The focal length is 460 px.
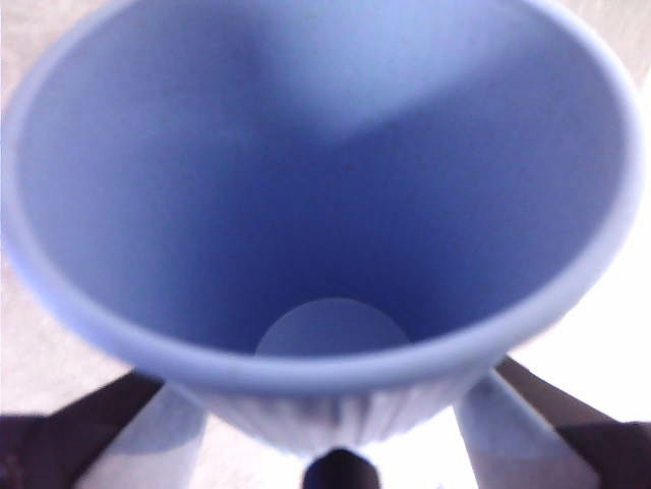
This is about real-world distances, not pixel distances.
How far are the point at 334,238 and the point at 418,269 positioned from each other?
0.026 m

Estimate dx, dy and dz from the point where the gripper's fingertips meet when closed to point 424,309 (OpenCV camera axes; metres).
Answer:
(0.027, -0.006, 0.002)

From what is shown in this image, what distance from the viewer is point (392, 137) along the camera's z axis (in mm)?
106

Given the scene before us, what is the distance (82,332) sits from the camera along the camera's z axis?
5.3 cm

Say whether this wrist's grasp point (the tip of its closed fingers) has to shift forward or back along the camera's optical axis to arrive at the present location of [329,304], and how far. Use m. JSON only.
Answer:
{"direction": "forward", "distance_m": 0.026}

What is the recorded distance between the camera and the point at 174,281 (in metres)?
0.100

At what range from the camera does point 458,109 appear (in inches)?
3.68

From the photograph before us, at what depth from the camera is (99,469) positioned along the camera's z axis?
0.068m

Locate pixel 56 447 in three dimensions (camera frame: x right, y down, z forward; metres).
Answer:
(-0.035, 0.026, 0.058)

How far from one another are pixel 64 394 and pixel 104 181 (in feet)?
0.617

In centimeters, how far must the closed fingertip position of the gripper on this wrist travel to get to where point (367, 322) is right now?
2.6

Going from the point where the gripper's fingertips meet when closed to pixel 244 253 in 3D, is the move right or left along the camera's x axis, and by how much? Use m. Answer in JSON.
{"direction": "left", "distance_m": 0.024}

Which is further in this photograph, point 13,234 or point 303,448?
point 303,448

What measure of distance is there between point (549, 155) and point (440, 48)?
1.16 inches

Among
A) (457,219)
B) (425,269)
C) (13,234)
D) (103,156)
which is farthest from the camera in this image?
(425,269)

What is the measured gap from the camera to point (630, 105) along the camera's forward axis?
0.065m

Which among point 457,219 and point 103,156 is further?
point 457,219

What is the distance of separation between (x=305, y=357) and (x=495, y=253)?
3.08 inches

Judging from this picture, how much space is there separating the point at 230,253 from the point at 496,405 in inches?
2.87

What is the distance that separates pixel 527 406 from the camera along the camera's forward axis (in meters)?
0.086

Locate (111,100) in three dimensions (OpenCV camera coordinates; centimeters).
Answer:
(-3.8, -2.4, 7.9)

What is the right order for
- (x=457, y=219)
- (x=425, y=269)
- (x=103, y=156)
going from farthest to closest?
1. (x=425, y=269)
2. (x=457, y=219)
3. (x=103, y=156)

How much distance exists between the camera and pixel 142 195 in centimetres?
8.9

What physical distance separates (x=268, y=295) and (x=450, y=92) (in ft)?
0.272

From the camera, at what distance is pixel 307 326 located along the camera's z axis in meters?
0.156

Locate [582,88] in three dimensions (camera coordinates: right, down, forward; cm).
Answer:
(3.8, -2.4, 7.1)

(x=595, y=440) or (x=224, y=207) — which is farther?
(x=224, y=207)
